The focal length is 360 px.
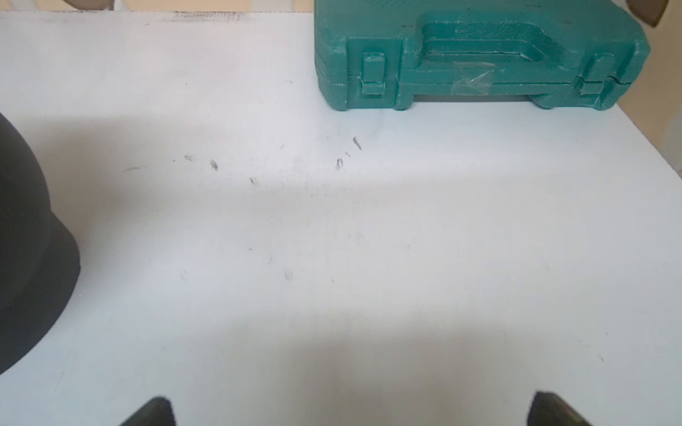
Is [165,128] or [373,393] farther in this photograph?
[165,128]

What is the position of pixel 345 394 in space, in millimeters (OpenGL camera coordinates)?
(3, -75, -160)

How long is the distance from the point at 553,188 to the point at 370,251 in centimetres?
13.7

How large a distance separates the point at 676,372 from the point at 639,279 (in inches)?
1.90

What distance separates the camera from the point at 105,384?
0.161 meters

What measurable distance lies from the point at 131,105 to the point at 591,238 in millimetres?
335

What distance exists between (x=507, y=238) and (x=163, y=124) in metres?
0.249

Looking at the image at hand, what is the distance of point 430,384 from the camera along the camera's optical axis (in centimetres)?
16.4

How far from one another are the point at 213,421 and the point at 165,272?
0.078 meters

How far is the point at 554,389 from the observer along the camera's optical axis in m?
0.164

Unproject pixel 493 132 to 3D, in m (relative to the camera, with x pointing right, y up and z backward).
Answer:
(0.116, 0.057, -0.273)

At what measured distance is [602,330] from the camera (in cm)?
18.2

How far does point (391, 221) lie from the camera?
0.723 feet

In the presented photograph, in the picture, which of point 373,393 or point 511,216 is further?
point 511,216

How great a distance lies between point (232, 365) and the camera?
6.58 inches

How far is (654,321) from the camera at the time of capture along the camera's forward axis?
186mm

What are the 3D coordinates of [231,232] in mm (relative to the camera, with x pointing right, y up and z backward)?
(-63, -11, -212)

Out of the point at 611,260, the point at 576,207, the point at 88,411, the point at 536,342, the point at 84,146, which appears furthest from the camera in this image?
the point at 84,146

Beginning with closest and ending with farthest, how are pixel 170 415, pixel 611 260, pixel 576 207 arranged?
1. pixel 170 415
2. pixel 611 260
3. pixel 576 207

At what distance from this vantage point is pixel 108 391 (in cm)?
15.9

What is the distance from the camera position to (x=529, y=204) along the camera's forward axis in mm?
232

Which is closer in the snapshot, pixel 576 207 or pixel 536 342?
pixel 536 342

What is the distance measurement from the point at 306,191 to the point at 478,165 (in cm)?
12.2
